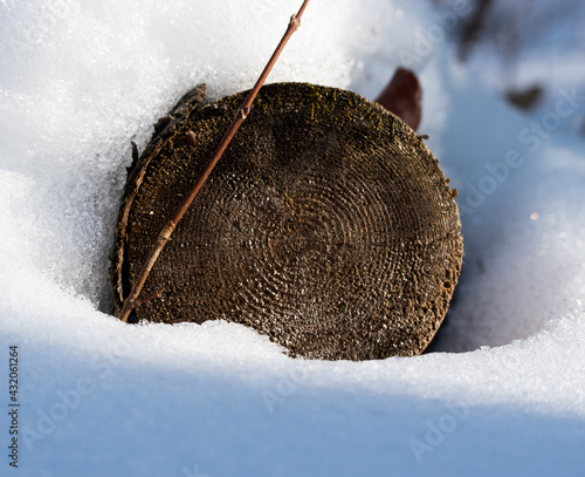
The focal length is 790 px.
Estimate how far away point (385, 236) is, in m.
0.294
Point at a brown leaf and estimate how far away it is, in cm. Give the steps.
Location: (404, 97)
Edge pixels: (398, 68), (412, 128)
Apparent size = √((412 − 398)² + (128 − 68)²) = 62 px
True size ≈ 2.9 cm
Depth = focal length × true size ÷ apparent size = 790 × 2.9 ÷ 62 = 37.0 cm
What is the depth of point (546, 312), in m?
0.329
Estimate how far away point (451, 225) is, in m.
0.300
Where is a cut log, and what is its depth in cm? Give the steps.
Location: (296, 224)
Edge pixels: (124, 192), (461, 256)
Apparent size = √((461 − 124)² + (256 − 192)²) = 343 px
True size ≈ 12.7 cm
Depth = focal length × true size ÷ apparent size = 790 × 12.7 ÷ 343 = 29.3 cm
